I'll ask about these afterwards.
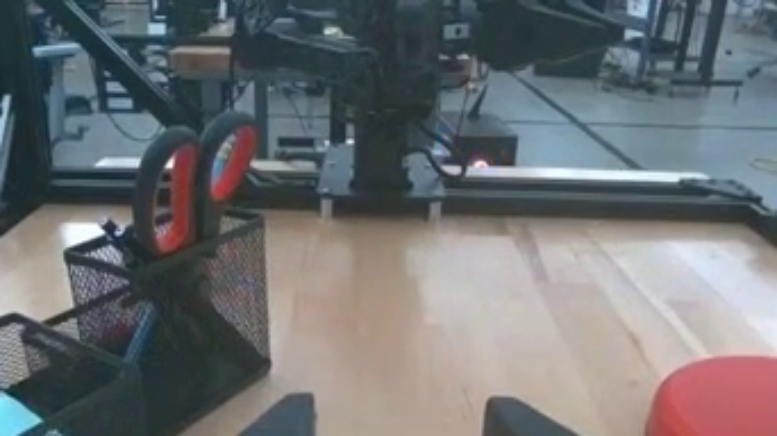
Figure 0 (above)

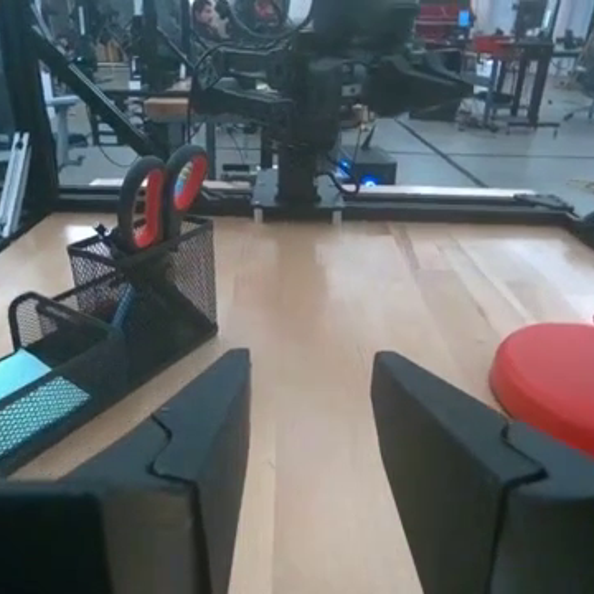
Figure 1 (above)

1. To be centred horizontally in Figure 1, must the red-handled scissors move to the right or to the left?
right
